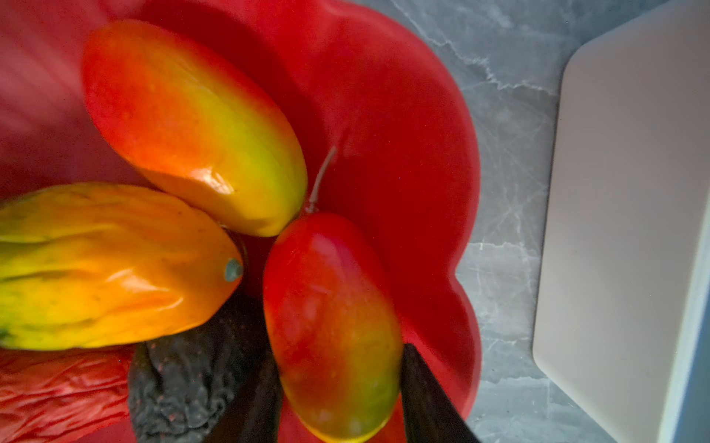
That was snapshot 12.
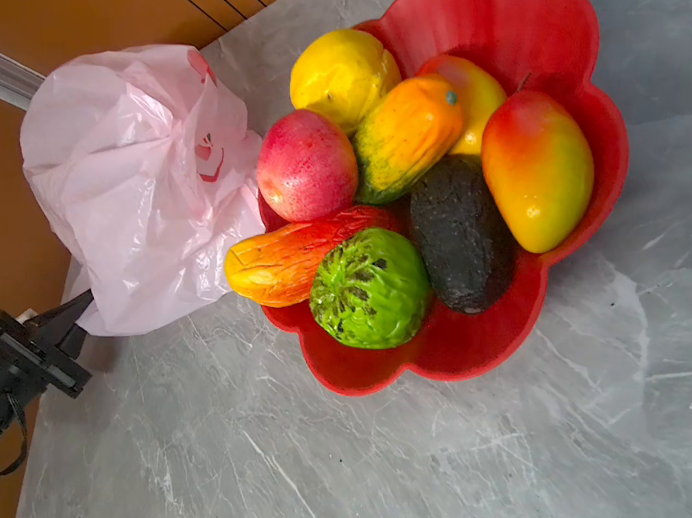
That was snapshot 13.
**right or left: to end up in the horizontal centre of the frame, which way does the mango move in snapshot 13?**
left

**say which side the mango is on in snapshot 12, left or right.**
left

